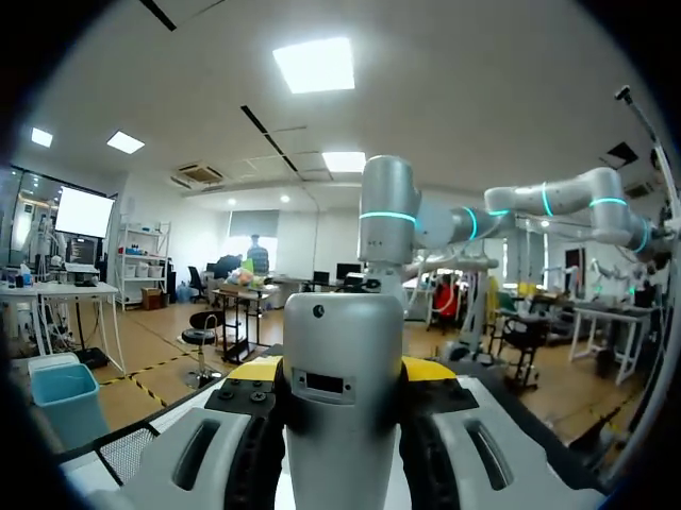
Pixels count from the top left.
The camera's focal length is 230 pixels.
depth from camera for the surface at (279, 242)
5.00 m
Where along the depth axis is the surface at (315, 269), counting from the camera?
4.93 m
Who's closer to the camera, the surface at (397, 250) or the surface at (214, 102)?
the surface at (397, 250)
Which of the surface at (316, 112) and the surface at (264, 232) is at the front, depth-wise?
the surface at (316, 112)
Determine whether the surface at (270, 292) is located at a distance greater than 3.6 m from the camera. (Y/N)
N
